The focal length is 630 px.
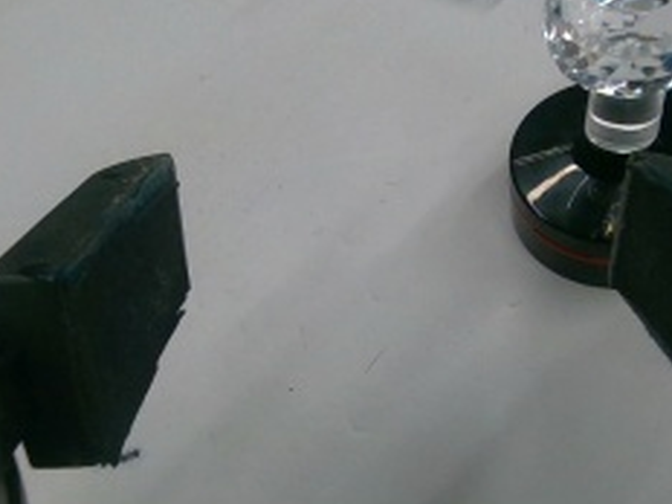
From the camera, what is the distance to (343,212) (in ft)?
0.626

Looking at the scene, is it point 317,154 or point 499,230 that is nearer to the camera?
point 499,230

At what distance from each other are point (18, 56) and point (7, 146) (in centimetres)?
6.1

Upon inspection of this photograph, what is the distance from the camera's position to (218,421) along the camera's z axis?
0.164 m

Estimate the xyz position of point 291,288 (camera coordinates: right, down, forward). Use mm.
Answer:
(-13, 10, 181)

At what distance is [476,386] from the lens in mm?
151

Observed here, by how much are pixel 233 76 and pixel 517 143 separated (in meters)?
0.123

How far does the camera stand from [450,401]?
0.151 meters

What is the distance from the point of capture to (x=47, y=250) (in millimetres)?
78

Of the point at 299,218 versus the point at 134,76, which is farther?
the point at 134,76

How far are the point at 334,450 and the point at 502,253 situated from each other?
0.068m

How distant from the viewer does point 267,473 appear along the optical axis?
15.3 centimetres

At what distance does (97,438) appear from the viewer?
79 millimetres

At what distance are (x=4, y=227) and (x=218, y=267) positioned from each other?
0.291 feet

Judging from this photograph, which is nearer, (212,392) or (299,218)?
(212,392)

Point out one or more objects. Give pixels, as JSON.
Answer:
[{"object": "clear faceted knob", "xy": [641, 7]}]

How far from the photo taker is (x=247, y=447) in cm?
15.8

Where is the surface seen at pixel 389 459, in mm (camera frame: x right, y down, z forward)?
(13, 48, 148)
